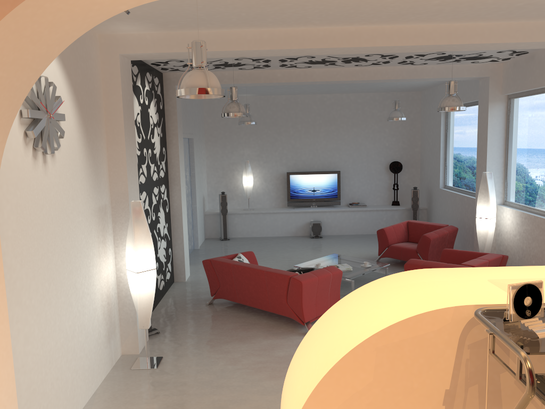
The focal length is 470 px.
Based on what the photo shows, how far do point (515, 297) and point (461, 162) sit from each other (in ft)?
29.1

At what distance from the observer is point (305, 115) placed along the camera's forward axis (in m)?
12.0

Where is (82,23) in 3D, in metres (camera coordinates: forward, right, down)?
(2.00, -0.80, -0.77)

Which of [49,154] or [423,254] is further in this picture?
[423,254]

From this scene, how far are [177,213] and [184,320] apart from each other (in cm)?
219

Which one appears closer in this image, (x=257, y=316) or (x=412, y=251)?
(x=257, y=316)

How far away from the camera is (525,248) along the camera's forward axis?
7064 millimetres

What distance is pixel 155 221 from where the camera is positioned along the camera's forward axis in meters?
6.97

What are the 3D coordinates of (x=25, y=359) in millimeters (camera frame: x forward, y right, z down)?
(3339, -1749, 1098)

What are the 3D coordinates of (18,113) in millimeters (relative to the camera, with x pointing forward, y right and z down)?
(3330, -1793, -640)

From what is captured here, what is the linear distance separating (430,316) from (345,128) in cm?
1061

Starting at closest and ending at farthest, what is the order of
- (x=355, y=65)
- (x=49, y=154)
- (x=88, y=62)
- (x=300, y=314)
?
1. (x=49, y=154)
2. (x=88, y=62)
3. (x=300, y=314)
4. (x=355, y=65)

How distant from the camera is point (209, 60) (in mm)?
6613

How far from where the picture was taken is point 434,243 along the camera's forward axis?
8185 millimetres

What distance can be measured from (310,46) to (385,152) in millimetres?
7612

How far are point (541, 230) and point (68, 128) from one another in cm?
617

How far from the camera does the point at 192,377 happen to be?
4.80 m

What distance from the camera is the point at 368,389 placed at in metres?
1.78

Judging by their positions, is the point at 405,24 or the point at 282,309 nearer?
the point at 405,24

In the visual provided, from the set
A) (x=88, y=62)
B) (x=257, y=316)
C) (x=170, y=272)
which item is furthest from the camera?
(x=170, y=272)

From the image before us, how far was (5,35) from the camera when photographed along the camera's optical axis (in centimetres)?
171

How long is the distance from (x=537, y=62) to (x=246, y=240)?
7.03m

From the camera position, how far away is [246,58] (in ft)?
21.5
